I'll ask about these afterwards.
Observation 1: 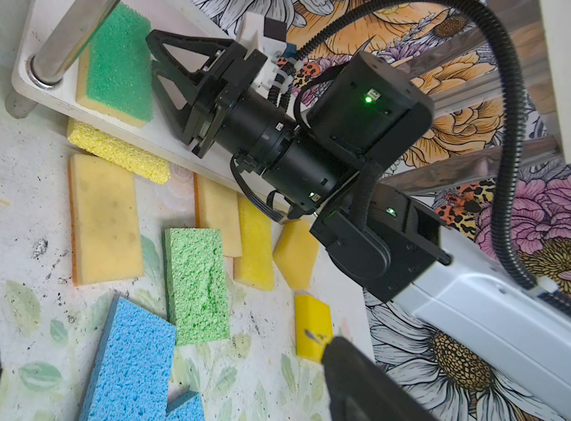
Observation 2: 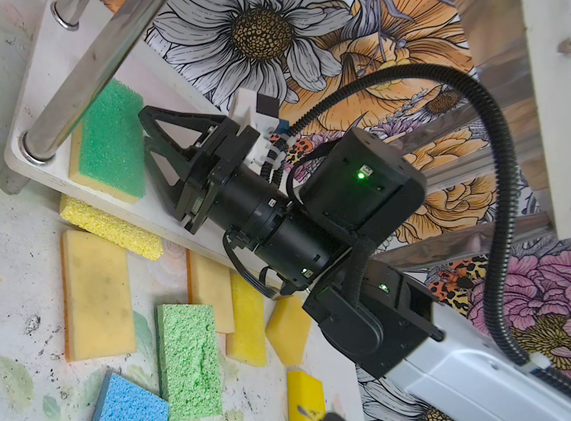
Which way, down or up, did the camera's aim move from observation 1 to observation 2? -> up
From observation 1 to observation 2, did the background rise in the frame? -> no
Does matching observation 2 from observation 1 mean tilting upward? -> yes
